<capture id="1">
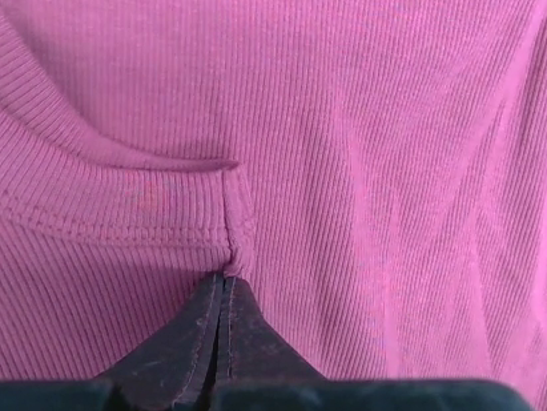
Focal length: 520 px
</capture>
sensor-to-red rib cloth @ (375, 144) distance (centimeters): 17.1
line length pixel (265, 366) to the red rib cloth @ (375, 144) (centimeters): 10.6
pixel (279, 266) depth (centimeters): 16.5
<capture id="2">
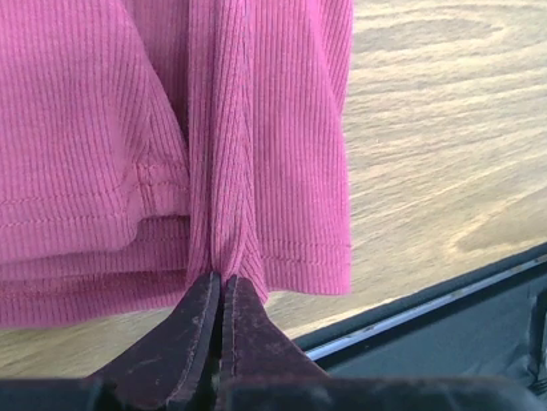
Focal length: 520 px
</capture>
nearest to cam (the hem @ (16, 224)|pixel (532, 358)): hem @ (16, 224)
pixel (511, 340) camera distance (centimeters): 29.8
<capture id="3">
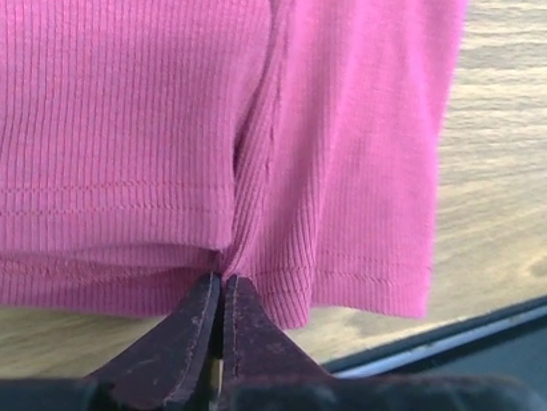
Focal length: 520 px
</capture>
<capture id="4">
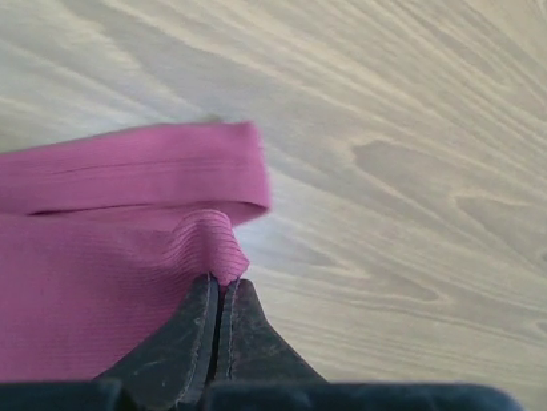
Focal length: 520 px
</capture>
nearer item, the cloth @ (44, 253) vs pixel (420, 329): cloth @ (44, 253)
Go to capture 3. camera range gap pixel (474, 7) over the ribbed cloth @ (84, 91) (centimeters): 6.7
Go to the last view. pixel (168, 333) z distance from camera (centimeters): 9.8
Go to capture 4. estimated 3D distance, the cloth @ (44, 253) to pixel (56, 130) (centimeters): 5.6
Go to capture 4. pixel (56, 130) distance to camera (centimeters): 22.8
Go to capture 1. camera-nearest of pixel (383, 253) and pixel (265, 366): pixel (265, 366)
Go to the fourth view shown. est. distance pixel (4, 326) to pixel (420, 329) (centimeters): 28.2
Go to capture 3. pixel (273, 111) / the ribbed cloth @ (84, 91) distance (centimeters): 5.1
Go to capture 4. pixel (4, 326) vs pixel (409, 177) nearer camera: pixel (4, 326)
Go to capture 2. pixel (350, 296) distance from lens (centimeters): 21.9
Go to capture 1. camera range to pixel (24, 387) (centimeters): 3.3
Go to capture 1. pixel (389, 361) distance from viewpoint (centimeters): 18.8
